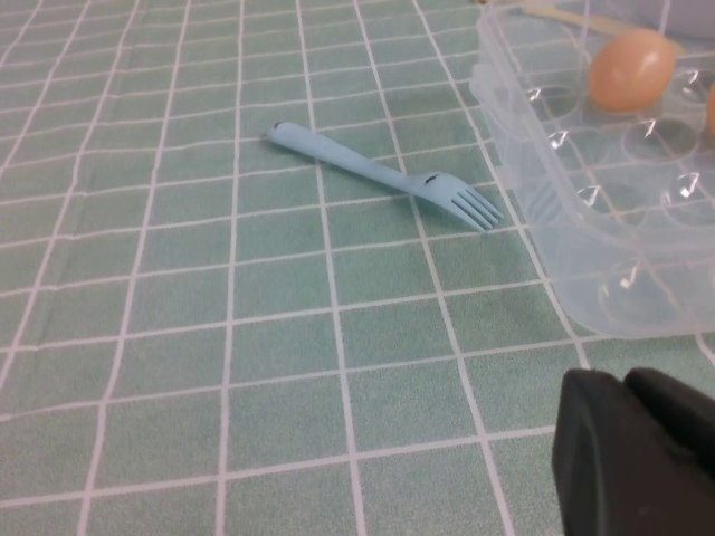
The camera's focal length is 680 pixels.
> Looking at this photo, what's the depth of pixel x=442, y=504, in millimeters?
approx. 228 mm
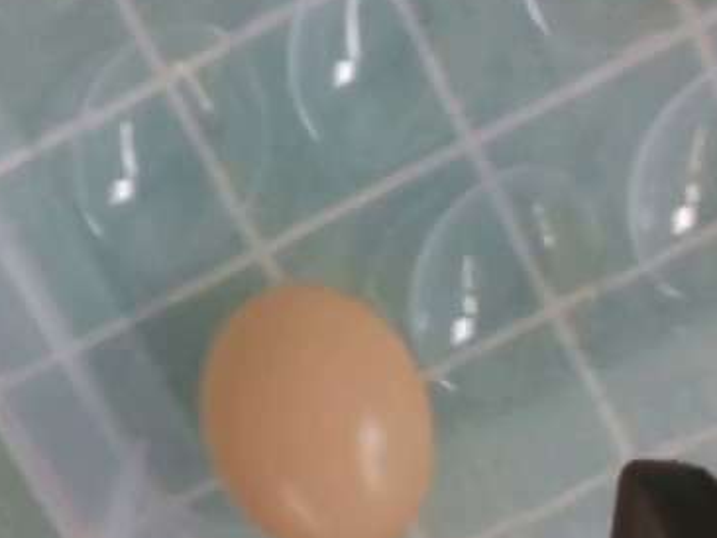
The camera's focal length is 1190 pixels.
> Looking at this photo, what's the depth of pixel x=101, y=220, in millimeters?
approx. 236 mm
